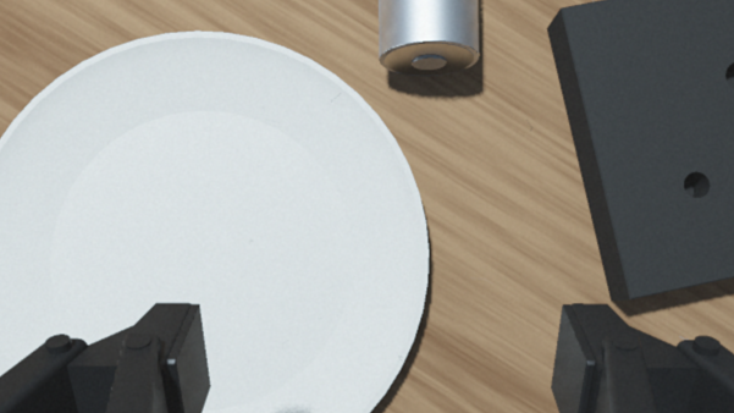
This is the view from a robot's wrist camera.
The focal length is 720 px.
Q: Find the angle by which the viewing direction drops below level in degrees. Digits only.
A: 81
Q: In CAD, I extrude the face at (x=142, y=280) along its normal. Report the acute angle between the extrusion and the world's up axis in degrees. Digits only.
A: 0
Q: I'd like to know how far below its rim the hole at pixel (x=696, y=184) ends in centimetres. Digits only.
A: 1.1
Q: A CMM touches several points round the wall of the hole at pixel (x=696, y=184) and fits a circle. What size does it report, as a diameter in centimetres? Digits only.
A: 0.9
